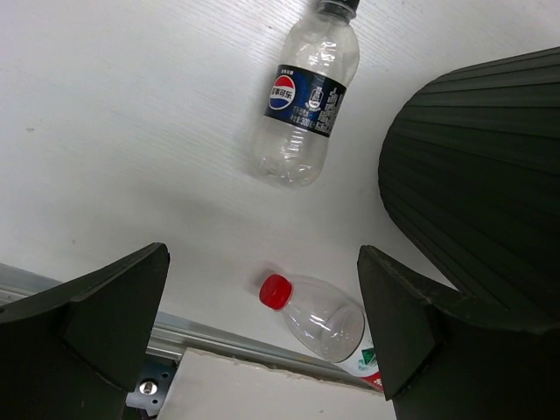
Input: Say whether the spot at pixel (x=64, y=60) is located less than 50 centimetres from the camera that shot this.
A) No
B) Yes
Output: B
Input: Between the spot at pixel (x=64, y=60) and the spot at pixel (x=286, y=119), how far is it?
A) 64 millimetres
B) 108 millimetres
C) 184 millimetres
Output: C
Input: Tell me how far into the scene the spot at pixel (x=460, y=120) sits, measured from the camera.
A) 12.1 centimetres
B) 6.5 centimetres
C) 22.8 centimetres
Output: C
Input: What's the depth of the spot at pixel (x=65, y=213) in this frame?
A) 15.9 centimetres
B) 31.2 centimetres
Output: B
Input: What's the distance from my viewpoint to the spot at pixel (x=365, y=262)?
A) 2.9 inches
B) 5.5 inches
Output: B
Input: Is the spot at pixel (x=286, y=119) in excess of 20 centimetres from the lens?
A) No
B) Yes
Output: B
